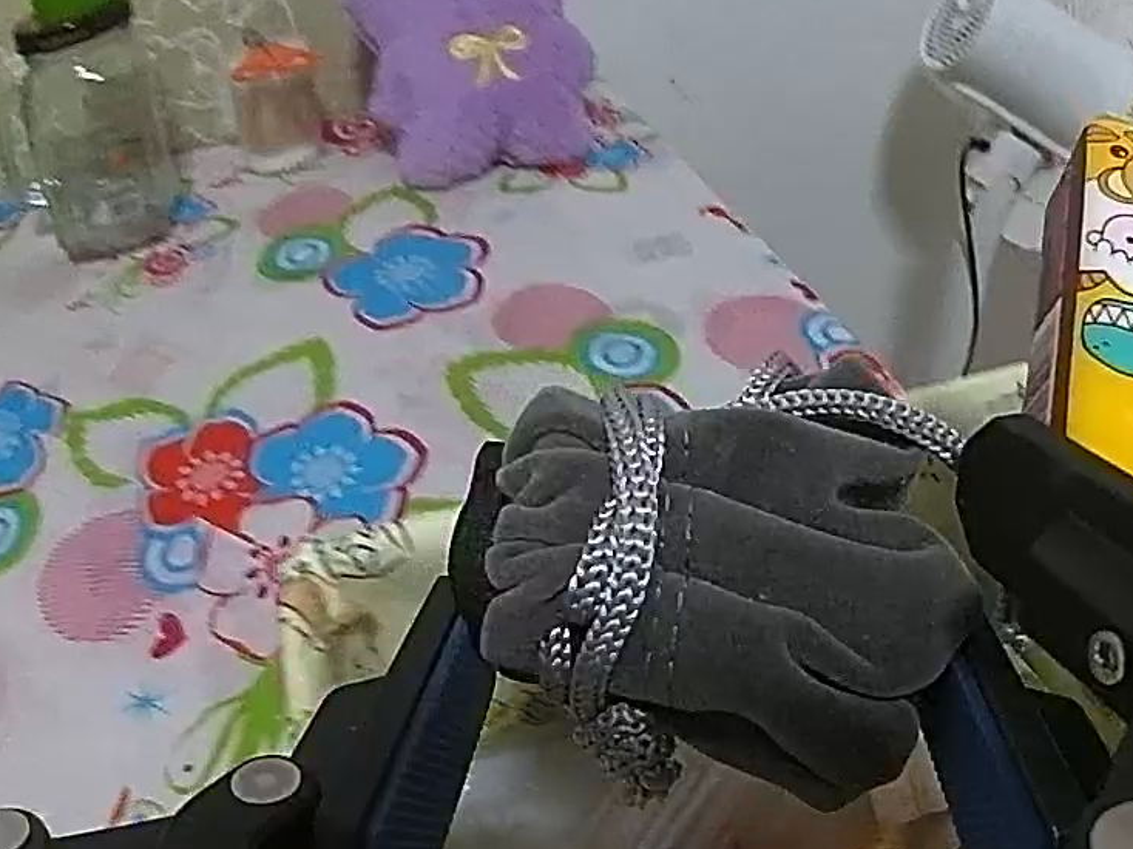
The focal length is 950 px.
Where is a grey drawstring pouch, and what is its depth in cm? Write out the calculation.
Location: (794, 602)
Edges: (479, 554), (979, 606)
Span in pixels = √((979 - 479)² + (606 - 554)²) = 503 px
Real span ≈ 5.5 cm
Depth = focal length · real span / span in pixels = 950 · 5.5 / 503 = 10.4 cm
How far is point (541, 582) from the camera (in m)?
0.097
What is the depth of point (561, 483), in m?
0.102
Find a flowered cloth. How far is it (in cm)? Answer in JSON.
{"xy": [39, 554], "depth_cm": 29.3}
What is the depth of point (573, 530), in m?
0.099
